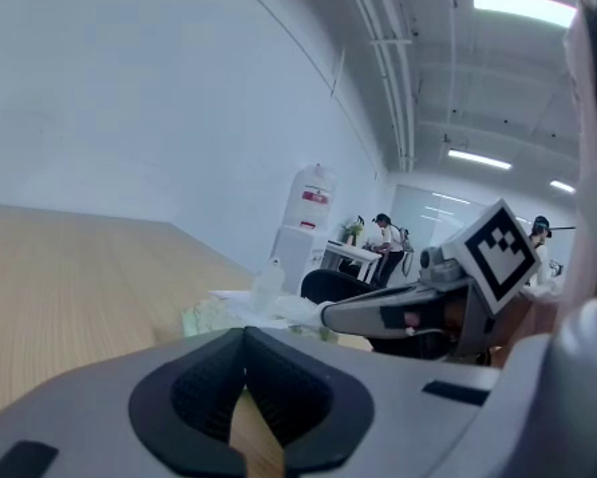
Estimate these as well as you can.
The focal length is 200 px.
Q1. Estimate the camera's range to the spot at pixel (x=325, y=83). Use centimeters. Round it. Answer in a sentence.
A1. The camera sees the spot at pixel (x=325, y=83) at a depth of 150cm.

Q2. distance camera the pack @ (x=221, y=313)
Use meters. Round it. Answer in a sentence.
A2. From the viewpoint of this photo, the pack @ (x=221, y=313) is 0.18m away.

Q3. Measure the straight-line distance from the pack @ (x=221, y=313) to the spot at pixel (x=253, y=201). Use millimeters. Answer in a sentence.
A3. A straight line from the pack @ (x=221, y=313) to the spot at pixel (x=253, y=201) would be 1045mm long.

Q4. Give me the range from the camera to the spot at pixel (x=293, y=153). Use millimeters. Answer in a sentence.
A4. The camera is separated from the spot at pixel (x=293, y=153) by 1374mm.

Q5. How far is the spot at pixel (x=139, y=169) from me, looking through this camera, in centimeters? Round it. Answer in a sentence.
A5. The spot at pixel (x=139, y=169) lies at roughly 57cm from the camera.

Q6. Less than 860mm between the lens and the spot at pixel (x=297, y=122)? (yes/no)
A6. No.

